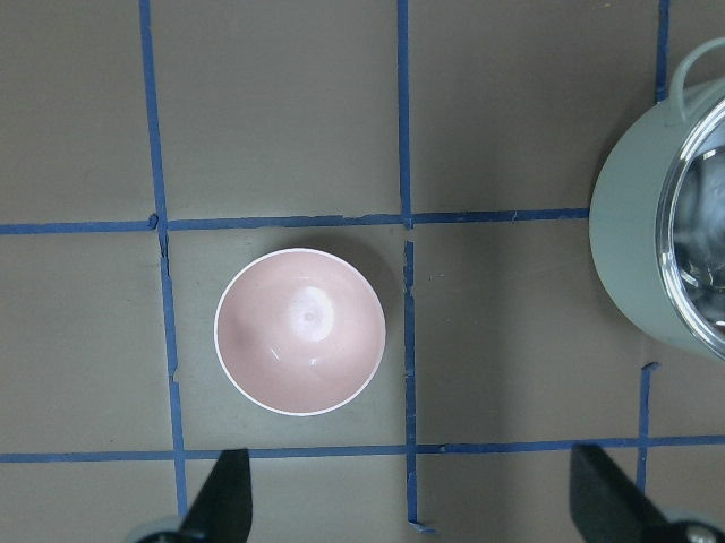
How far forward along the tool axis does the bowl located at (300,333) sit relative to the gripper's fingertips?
35.8 centimetres
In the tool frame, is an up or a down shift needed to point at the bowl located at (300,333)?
down
